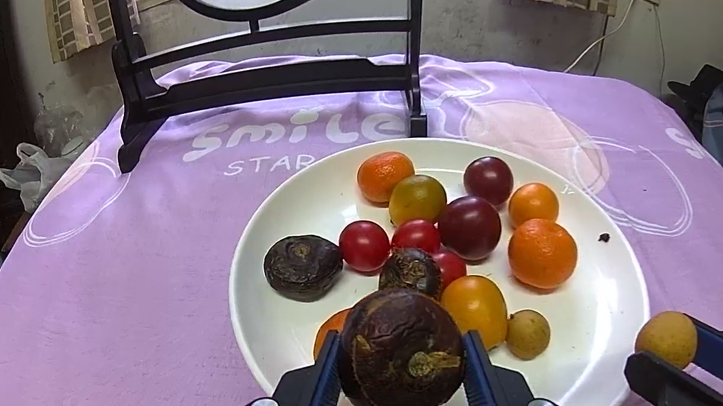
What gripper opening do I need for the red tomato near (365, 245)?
29 millimeters

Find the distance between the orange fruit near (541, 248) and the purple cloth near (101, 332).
302 millimeters

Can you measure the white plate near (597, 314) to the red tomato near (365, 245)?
153 millimeters

